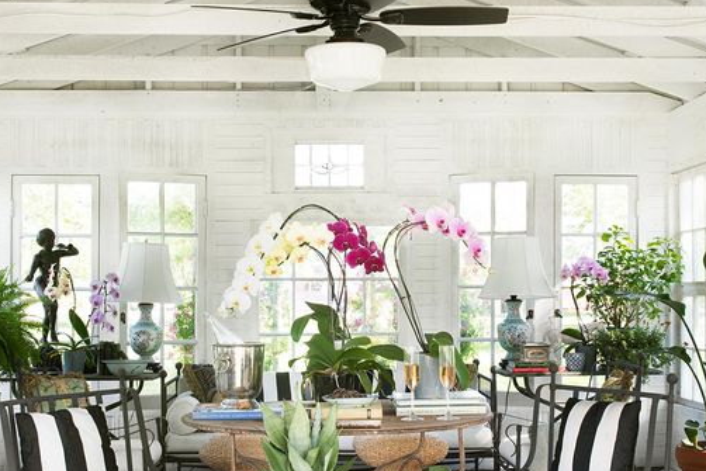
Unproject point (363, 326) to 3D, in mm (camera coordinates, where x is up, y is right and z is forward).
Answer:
(-735, 85, 8198)

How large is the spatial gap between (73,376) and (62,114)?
256 centimetres

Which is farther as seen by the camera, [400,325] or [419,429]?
[400,325]

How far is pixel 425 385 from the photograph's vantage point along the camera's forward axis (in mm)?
4488

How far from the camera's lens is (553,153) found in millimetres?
8268

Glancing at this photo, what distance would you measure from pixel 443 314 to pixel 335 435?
5.10 metres

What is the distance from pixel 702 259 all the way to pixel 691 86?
56.6 inches

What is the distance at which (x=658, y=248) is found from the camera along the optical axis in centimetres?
801

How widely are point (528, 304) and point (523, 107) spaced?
1581 millimetres

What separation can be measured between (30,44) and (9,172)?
1485 millimetres

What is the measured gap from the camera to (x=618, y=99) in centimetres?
822

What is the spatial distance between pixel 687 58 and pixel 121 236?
4.42 m

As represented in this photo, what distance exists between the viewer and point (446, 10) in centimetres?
452

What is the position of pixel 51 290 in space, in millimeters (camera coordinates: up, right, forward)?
(-394, -2148, 7338)

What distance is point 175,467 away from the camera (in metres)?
7.05

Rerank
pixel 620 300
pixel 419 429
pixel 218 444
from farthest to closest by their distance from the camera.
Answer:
pixel 620 300, pixel 218 444, pixel 419 429

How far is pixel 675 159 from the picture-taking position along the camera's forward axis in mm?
8077

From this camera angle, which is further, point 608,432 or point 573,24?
point 573,24

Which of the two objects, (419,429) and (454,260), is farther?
(454,260)

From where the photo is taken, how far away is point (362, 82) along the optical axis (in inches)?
183

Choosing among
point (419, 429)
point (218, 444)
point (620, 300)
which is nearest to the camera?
point (419, 429)

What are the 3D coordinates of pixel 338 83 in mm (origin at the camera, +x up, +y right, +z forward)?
(675, -65, 4634)

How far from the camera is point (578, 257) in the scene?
7812 millimetres
